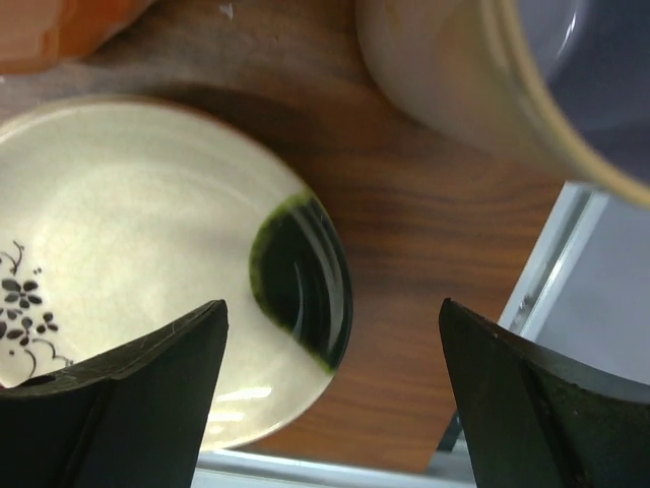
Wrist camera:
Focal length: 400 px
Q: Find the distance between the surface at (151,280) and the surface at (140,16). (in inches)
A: About 3.8 inches.
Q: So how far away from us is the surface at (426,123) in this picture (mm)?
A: It's 146 millimeters away.
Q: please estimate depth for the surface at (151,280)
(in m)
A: It's roughly 0.163 meters from the lens.
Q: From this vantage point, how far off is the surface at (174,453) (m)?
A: It's about 0.102 meters away.
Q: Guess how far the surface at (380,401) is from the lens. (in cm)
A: It's 21.5 centimeters away.
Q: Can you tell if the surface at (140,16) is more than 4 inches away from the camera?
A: yes
